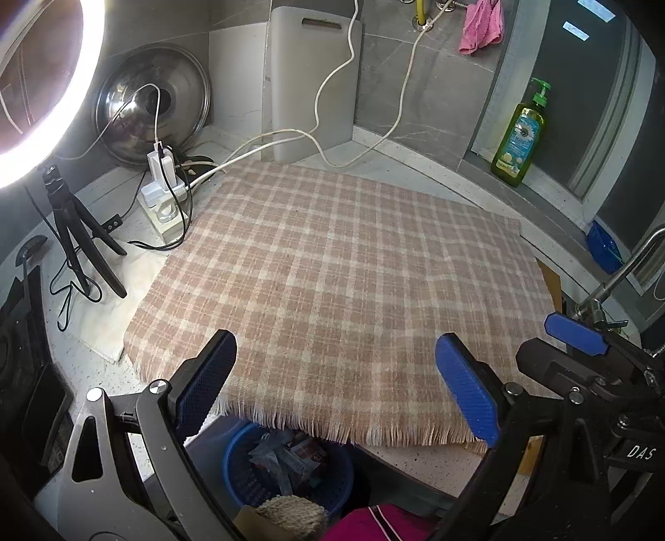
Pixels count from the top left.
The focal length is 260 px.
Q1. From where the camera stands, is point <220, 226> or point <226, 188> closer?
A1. point <220, 226>

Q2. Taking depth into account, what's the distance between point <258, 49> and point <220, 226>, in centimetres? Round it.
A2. 36 cm

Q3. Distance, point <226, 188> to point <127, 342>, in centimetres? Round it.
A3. 32 cm

